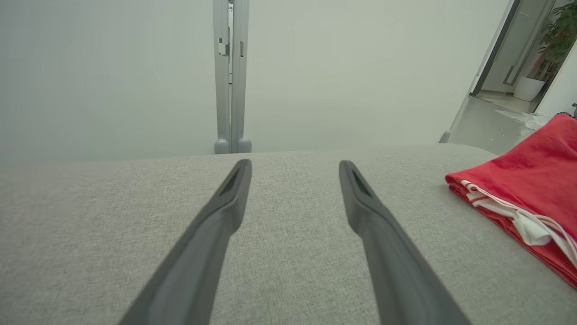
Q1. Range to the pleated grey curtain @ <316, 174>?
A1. I can't spot any pleated grey curtain.

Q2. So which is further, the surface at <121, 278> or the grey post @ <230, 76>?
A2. the grey post @ <230, 76>

